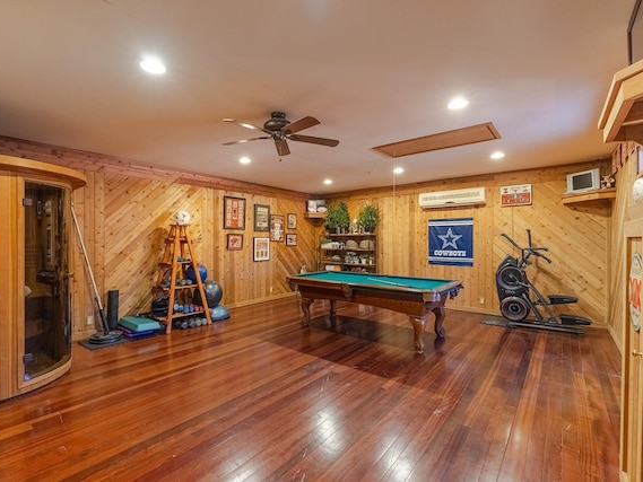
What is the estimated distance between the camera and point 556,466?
209 centimetres

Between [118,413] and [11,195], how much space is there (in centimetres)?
217

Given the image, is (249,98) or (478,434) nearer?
(478,434)

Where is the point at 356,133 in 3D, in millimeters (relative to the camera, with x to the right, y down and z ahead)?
(414, -1295, 3865)

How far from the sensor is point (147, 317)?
198 inches

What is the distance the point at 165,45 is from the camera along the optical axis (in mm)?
2056

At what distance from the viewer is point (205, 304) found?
211 inches

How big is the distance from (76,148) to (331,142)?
3.77 metres

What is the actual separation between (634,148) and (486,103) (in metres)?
2.20

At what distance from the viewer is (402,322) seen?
5.53 metres

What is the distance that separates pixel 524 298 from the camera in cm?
537

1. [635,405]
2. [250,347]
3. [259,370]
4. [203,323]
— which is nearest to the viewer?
[635,405]

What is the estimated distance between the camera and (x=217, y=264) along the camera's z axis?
645 cm

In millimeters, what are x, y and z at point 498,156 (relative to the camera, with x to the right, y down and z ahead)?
(2726, -1308, 5040)

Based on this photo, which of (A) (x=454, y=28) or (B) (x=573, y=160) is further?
(B) (x=573, y=160)

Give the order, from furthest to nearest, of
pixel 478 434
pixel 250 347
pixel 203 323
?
pixel 203 323 → pixel 250 347 → pixel 478 434

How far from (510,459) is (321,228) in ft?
23.5

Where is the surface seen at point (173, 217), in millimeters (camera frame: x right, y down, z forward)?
(-2530, -403, 5322)

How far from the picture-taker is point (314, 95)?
9.27 ft

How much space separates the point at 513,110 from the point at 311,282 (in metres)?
3.33

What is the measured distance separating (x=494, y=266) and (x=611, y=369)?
2857 millimetres

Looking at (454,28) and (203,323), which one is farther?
(203,323)

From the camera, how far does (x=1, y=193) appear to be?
271 centimetres
